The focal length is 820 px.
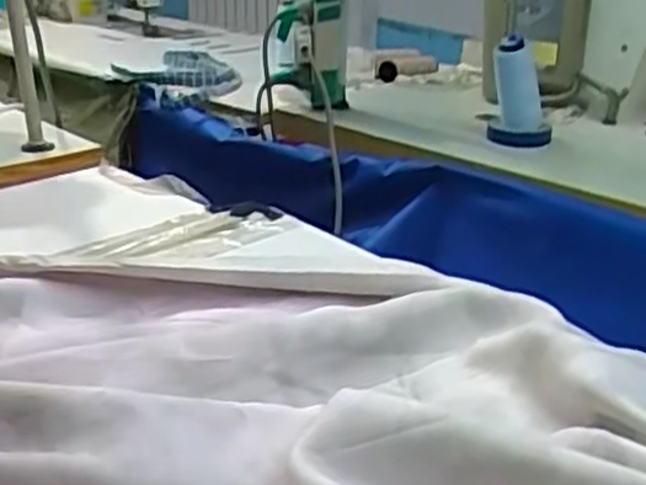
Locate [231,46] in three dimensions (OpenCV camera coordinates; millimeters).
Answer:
(-181, -389, 1645)

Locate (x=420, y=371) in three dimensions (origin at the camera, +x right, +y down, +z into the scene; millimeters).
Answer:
(62, 82, 527)

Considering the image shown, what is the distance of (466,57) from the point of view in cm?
128.7

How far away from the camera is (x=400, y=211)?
0.947 m

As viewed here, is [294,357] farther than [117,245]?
No

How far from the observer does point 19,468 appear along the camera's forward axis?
359 millimetres

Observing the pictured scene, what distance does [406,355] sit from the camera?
0.530 metres

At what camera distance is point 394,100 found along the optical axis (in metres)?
1.239

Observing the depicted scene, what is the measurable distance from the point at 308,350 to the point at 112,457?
158mm

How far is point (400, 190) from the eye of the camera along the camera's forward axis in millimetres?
941

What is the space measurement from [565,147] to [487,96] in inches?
8.21

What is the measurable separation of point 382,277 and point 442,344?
81 mm

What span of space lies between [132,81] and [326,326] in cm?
94.8

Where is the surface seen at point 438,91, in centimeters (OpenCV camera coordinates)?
(17.5, -22.8, 125.5)

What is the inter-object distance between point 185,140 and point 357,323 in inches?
30.90

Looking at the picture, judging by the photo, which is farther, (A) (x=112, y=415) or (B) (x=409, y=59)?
(B) (x=409, y=59)

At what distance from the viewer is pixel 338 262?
2.017 feet

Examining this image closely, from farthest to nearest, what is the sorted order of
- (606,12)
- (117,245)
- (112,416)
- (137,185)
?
(606,12) → (137,185) → (117,245) → (112,416)

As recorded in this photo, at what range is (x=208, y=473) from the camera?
378mm

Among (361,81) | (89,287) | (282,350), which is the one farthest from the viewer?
(361,81)

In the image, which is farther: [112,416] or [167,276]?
[167,276]

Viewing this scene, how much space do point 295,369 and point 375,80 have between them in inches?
36.17

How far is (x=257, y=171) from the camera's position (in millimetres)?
1101
